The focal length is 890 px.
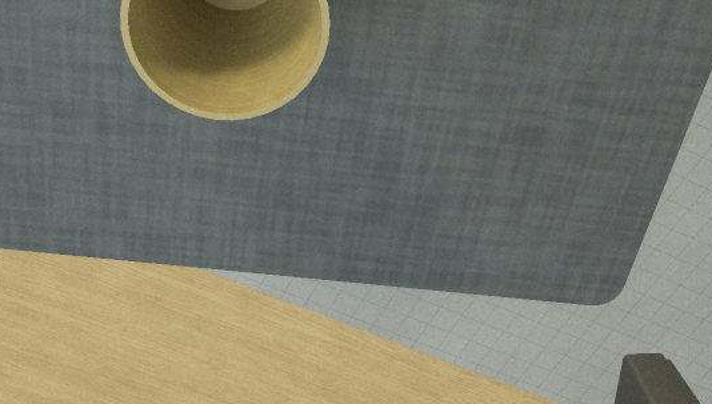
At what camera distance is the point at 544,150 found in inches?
19.48

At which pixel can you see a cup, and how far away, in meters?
(226, 12), 0.431 meters

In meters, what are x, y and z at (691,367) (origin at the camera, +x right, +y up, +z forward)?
(0.212, -0.105, 0.589)

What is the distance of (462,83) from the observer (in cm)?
47.0

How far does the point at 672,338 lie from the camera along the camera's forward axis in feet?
1.886

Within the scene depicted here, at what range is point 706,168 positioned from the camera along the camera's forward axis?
20.05 inches

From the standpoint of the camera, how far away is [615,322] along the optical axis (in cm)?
56.5

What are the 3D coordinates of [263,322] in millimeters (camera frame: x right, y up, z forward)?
(-167, -216, 1601)

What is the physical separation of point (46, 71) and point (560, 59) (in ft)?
0.866

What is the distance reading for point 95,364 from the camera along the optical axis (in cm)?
162.8

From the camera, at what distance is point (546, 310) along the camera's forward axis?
1.824 ft

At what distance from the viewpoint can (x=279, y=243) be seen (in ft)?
1.690
